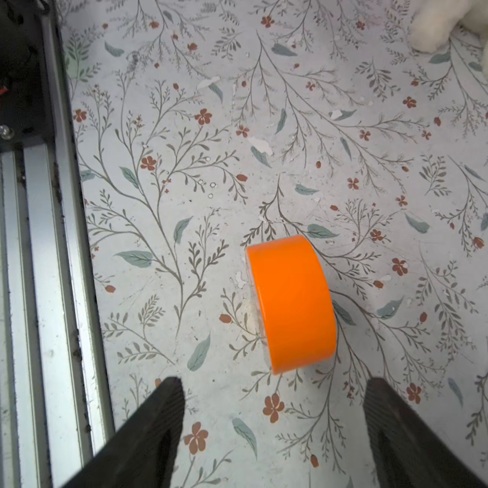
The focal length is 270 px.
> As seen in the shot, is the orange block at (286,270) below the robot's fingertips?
No.
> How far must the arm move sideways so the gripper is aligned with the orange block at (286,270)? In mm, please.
For the orange block: 5 mm right.
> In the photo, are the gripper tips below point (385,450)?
No.
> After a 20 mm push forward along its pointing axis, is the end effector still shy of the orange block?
yes
